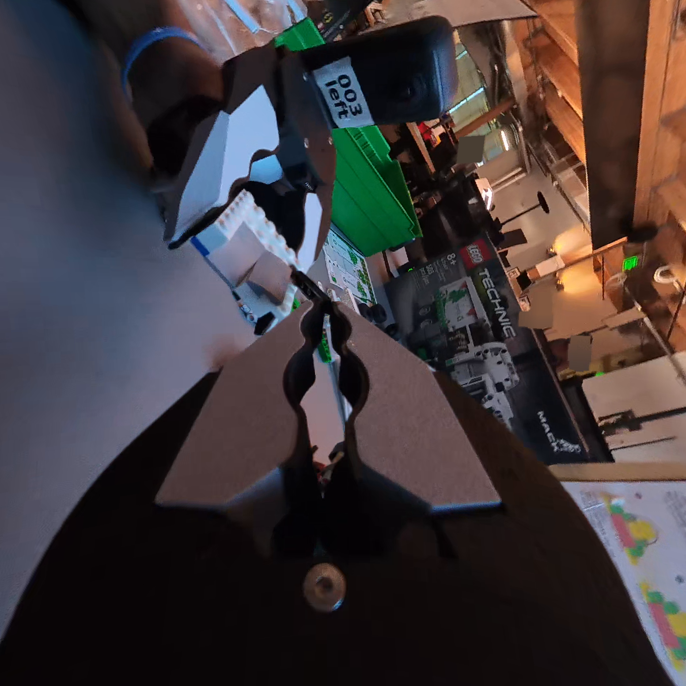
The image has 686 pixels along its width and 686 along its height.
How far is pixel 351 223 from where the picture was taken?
1.841 ft

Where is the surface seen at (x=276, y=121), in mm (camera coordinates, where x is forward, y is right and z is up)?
(193, -37, 121)

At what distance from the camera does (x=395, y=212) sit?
0.544 metres

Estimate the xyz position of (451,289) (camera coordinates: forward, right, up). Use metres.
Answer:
(0.592, 0.177, 0.088)

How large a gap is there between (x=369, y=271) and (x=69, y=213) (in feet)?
1.546

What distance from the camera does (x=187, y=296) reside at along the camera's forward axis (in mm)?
252

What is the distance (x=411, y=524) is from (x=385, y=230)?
22.08 inches

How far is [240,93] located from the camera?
0.157 metres

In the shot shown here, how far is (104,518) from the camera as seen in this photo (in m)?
0.061

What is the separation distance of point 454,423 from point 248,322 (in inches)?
9.58

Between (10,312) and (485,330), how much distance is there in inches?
21.37

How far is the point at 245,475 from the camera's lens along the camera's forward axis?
0.068 metres

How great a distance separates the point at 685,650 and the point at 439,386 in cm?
50.8

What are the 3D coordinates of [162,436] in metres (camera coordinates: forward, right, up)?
(0.076, -0.039, -0.020)

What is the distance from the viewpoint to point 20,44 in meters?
0.213

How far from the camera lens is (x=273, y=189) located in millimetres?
223

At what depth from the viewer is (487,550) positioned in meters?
0.058

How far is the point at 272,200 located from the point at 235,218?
0.302 feet
